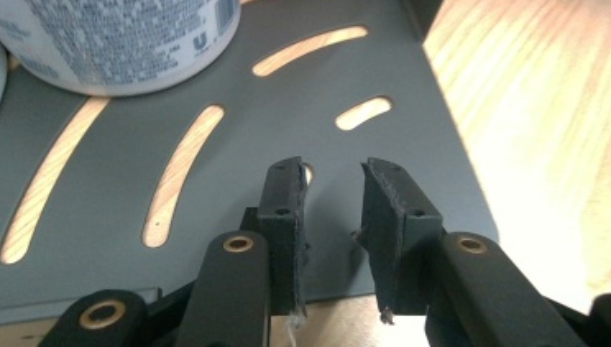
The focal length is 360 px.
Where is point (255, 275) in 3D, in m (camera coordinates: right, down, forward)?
(-0.009, 0.018, 0.061)

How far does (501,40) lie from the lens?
0.167 meters

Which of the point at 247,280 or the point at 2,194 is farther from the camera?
the point at 2,194

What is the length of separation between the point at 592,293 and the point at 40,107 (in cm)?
19.9

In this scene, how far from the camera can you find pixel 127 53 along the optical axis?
114 mm

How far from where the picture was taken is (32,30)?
0.103 metres

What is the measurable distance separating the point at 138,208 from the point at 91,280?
2.5 cm

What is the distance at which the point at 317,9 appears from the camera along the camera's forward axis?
164 millimetres

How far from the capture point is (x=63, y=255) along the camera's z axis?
104mm

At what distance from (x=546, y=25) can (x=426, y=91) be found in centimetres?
8.4

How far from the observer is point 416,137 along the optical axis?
136 millimetres

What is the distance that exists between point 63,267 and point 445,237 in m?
0.105

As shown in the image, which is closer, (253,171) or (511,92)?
(253,171)

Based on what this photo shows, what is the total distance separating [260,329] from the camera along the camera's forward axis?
0.051 m

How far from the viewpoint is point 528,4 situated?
18.2cm

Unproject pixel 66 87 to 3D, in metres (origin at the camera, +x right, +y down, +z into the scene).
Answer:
(-0.086, -0.031, 0.126)

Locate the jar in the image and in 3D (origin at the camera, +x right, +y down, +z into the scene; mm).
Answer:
(119, 30), at (-56, -43, 106)

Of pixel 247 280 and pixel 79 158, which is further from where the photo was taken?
pixel 79 158
